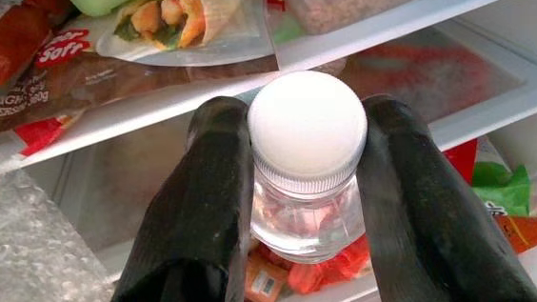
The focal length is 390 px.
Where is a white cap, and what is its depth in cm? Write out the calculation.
Position in the image: (307, 116)
Edge pixels: (298, 71), (320, 192)
Span in pixels = √((320 − 298)² + (192 − 71)²) = 123 px
Real span ≈ 3.0 cm
Distance = focal length × real span ÷ span in pixels = 390 × 3.0 ÷ 123 = 9.5 cm
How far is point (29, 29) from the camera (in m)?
0.254
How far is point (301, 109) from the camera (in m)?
0.092
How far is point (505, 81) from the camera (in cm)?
42.8
